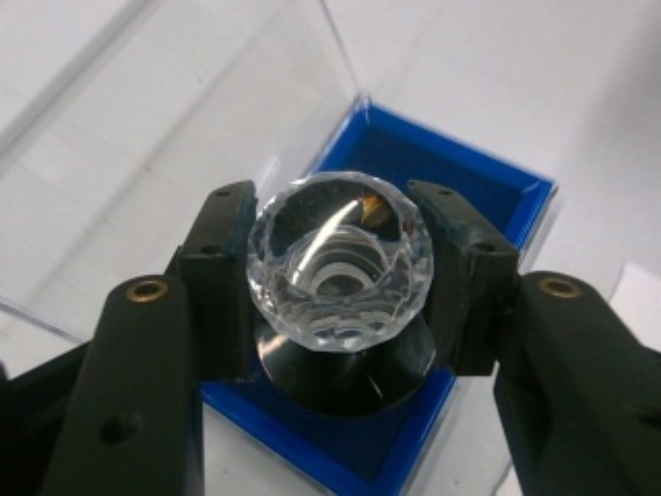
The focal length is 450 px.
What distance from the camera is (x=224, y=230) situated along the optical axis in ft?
0.284

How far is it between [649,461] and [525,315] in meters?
0.029

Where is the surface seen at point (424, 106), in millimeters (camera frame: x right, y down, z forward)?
(42, -64, 204)

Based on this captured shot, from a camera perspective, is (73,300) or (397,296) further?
(73,300)

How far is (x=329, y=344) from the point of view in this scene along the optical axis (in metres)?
0.085

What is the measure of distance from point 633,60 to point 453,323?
0.636 ft

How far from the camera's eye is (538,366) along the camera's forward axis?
2.76 inches

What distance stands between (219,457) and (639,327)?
0.156m

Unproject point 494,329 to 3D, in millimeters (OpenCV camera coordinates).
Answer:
(31, 15, 85)

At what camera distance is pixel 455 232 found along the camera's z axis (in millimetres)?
88

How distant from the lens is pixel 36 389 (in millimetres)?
66

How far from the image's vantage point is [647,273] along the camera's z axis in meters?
0.172

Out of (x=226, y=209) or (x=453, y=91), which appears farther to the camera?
(x=453, y=91)

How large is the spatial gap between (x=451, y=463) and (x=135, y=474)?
0.131 m

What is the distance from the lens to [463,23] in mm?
221

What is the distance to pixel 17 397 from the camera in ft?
0.208

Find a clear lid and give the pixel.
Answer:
[127,145]
